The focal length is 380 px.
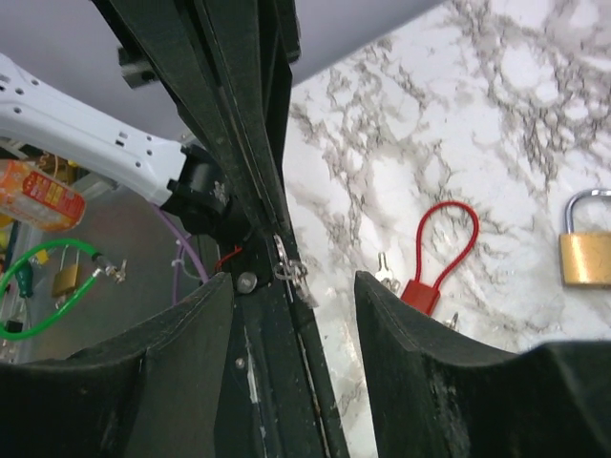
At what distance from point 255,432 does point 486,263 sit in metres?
0.30

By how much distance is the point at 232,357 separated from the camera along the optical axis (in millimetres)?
455

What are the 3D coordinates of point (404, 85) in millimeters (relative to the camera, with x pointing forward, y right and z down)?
(543, 140, -212)

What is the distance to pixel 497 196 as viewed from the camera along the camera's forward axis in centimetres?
41.1

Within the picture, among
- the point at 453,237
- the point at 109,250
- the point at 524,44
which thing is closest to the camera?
the point at 453,237

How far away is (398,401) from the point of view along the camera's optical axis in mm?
76

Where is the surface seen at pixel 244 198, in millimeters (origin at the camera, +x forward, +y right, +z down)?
(127, -21, -11)

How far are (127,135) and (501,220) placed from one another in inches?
15.95

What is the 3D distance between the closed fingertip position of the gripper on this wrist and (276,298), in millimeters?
331

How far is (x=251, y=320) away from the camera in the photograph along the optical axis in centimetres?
46.9

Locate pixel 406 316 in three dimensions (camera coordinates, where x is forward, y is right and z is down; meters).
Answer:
(0.096, 0.025, 0.022)

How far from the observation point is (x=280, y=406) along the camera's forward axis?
408 mm

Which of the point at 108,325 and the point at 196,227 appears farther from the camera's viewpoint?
the point at 108,325

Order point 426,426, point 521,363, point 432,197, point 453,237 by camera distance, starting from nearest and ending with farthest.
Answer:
1. point 521,363
2. point 426,426
3. point 453,237
4. point 432,197

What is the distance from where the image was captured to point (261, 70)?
12.4 centimetres

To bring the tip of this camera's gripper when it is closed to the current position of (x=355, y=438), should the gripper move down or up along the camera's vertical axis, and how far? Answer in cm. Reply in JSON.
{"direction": "down", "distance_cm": 18.2}

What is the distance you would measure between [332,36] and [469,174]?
36.8 cm

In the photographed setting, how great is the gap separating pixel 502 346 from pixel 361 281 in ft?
0.92

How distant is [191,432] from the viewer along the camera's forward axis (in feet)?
0.30

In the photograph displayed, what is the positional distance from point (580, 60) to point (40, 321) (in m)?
0.89

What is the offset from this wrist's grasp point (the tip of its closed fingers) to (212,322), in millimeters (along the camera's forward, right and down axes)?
(-36, -23, 8)

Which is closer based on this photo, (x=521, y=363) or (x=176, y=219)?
(x=521, y=363)

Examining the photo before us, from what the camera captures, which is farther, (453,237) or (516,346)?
(453,237)

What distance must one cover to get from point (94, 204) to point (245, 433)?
55.7 cm

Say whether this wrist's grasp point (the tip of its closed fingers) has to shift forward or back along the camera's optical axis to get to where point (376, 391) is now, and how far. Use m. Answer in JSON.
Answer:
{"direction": "back", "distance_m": 0.048}

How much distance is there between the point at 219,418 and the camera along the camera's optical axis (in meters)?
0.43

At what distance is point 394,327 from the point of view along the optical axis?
0.09m
